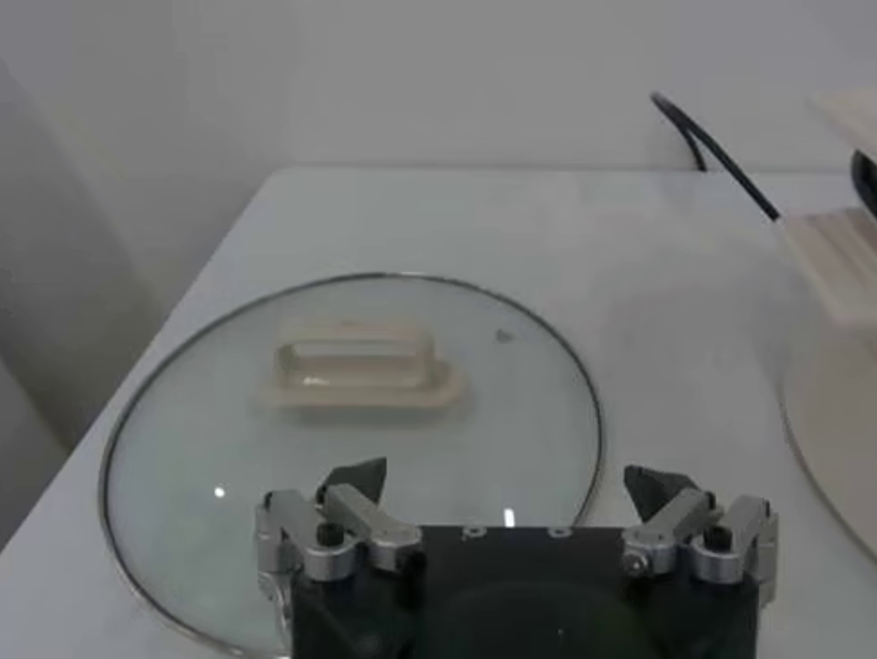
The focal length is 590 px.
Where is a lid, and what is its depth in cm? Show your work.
Position in the image: (491, 450)
Opposite edges: (112, 546), (567, 344)
Size in pixels = sqrt((567 - 112)^2 + (546 - 344)^2) = 498 px
Actual size ≈ 27.2 cm
Distance from the camera = focal length * actual size / size in pixels = 590 * 27.2 / 498 = 32.2 cm
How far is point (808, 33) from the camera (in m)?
0.530
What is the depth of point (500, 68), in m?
0.547
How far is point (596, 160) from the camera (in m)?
0.601
